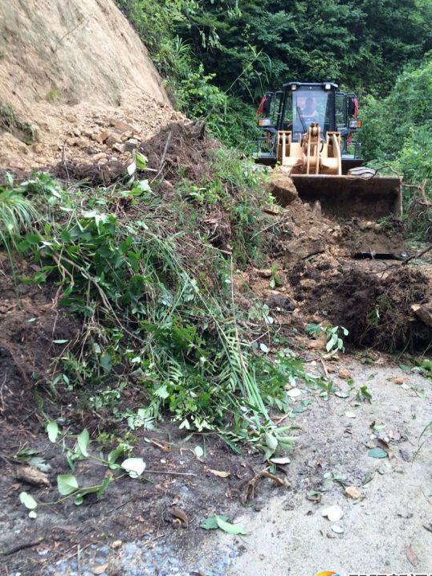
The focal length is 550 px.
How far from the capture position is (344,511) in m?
2.87

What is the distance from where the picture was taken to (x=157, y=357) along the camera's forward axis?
361cm

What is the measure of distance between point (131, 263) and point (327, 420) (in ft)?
5.62

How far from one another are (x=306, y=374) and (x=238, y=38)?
47.7 feet

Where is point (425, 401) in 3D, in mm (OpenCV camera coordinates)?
(1541, 834, 4041)

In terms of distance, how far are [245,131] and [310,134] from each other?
19.1 ft

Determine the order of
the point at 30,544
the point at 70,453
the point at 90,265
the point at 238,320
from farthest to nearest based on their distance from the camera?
1. the point at 238,320
2. the point at 90,265
3. the point at 70,453
4. the point at 30,544

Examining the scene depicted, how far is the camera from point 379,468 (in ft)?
10.6

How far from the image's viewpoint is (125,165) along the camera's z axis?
15.7 ft

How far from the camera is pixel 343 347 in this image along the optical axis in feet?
15.9

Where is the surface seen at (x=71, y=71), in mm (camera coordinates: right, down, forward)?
(-1587, -2374, 5980)

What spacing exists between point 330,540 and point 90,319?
191cm

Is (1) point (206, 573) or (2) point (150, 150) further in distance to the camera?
(2) point (150, 150)

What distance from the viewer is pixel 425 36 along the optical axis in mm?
21809

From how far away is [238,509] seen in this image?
9.36ft

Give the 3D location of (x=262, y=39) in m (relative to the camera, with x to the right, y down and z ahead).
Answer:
(1.51, -8.11, 17.85)

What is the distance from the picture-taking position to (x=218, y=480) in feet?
9.92

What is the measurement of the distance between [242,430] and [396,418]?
1.14 m

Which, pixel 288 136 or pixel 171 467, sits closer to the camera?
pixel 171 467

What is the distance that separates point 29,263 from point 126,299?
68 centimetres

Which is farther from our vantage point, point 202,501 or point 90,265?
point 90,265

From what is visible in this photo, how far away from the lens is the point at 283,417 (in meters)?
3.70

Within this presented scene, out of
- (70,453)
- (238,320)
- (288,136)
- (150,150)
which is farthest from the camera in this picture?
(288,136)
